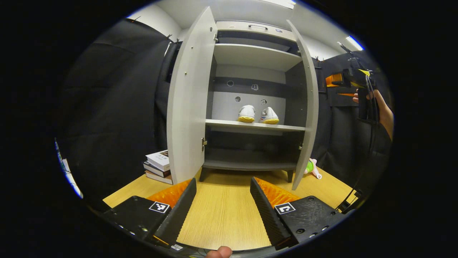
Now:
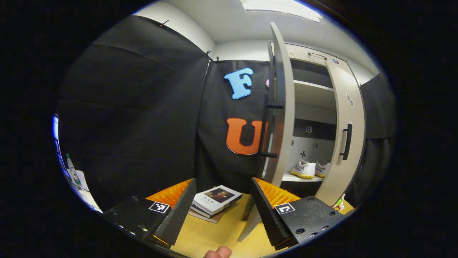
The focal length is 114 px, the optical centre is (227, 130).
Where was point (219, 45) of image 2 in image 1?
[185, 29]
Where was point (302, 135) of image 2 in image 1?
[247, 93]
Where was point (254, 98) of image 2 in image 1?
hidden
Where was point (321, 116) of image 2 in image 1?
[267, 76]
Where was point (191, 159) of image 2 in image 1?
[152, 129]
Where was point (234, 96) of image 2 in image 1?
hidden
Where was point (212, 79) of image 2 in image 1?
[170, 56]
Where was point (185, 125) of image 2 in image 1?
[145, 97]
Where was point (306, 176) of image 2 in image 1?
[243, 120]
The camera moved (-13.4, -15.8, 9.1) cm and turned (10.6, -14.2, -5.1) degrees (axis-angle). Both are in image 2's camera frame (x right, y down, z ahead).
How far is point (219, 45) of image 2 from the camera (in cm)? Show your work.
Same point in image 1: (185, 29)
Lens distortion: too large to triangulate
Depth by eye ≈ 150.8 cm
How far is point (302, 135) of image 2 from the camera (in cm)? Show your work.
Same point in image 1: (247, 93)
Lens distortion: too large to triangulate
Depth by eye ≈ 57.9 cm
